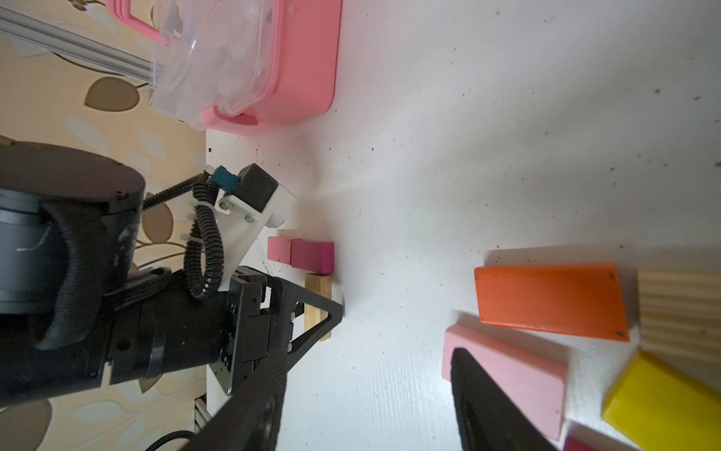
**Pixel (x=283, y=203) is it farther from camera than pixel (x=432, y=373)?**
yep

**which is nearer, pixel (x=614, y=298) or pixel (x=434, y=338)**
pixel (x=614, y=298)

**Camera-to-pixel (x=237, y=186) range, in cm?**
19.4

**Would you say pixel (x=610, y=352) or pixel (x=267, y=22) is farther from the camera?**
pixel (x=267, y=22)

